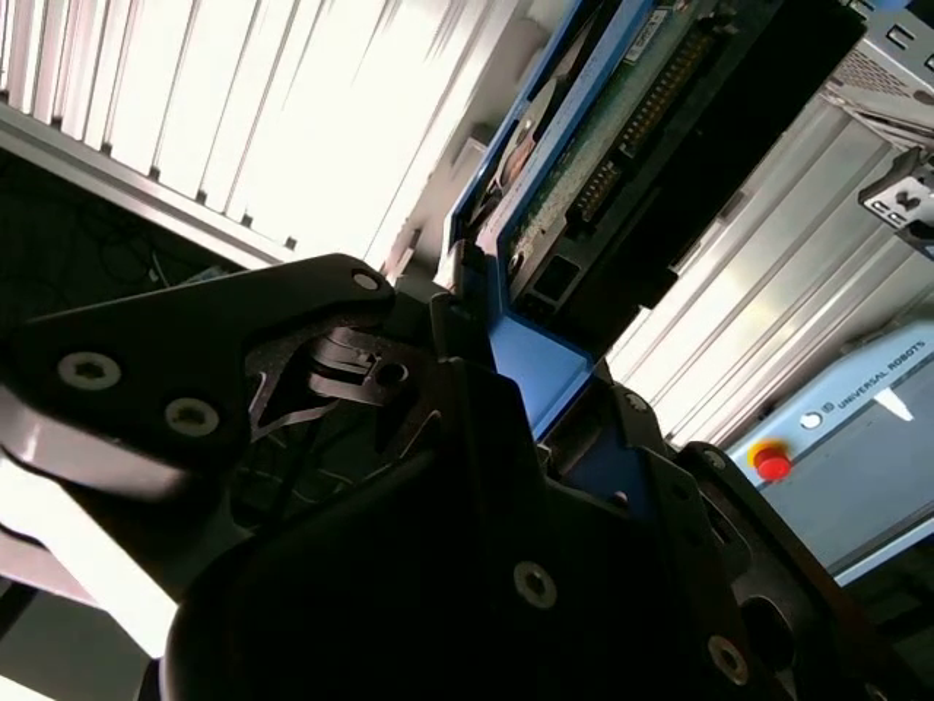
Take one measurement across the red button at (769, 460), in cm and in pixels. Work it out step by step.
Real size ≈ 3.0 cm
Endpoints: (761, 449), (782, 477)
Size in the image = √((782 − 761)² + (477 − 449)²) = 35 px
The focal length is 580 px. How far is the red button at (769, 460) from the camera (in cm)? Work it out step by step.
Distance = focal length × real size / size in the image = 580 × 3.0 / 35 = 49.7 cm
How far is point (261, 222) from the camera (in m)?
0.476
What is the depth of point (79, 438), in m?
0.063
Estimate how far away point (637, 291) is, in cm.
12.5
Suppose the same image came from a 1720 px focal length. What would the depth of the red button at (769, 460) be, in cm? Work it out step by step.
Distance = focal length × real size / size in the image = 1720 × 3.0 / 35 = 147.4 cm
